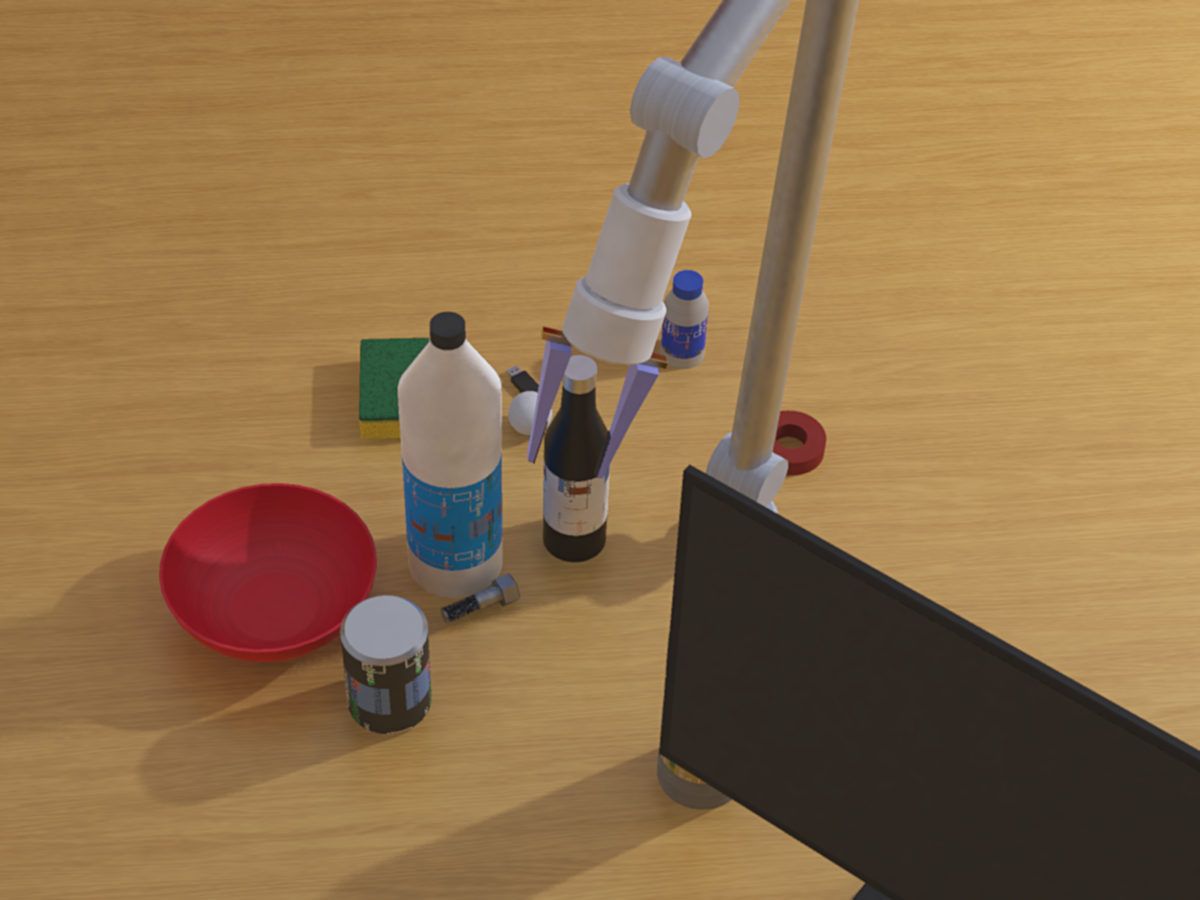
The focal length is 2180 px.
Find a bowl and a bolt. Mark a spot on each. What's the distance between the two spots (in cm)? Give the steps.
Bowl: pixel (267, 571), depth ≈ 201.0 cm
Bolt: pixel (483, 599), depth ≈ 197.7 cm
Offset across the image ≈ 20.2 cm
Depth offset = 201.0 - 197.7 = 3.3 cm
Total distance = √(offset across the image² + depth offset²) = √(20.2² + 3.3²) = 20.5 cm
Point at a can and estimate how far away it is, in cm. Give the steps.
Pixel: (386, 664)
Edges: (381, 595), (392, 733)
Span in the image = √((392 - 381)² + (733 - 595)²) = 138 px
Real span ≈ 12.4 cm
Distance from the camera = focal length · real span / span in the image = 2180 · 12.4 / 138 = 195.9 cm
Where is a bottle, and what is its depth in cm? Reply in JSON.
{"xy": [685, 321], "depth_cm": 215.2}
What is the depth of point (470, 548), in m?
1.953
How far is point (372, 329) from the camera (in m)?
2.228
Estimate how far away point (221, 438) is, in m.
2.124
